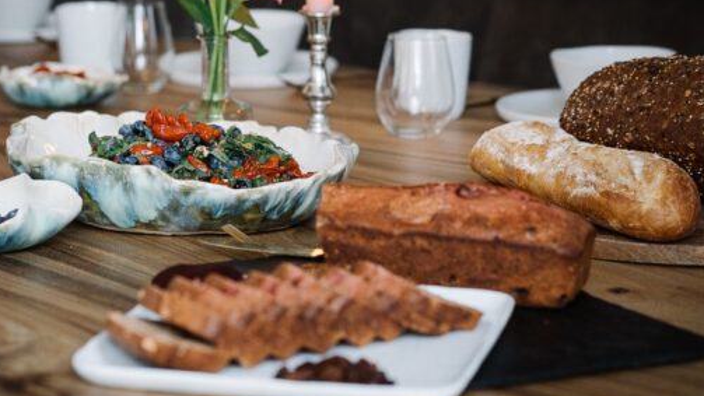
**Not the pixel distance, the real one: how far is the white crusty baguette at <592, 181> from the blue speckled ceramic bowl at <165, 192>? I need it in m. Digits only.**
0.34

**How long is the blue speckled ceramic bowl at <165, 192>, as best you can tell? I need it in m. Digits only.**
0.27

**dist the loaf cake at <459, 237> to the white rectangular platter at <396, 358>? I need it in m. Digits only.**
0.15

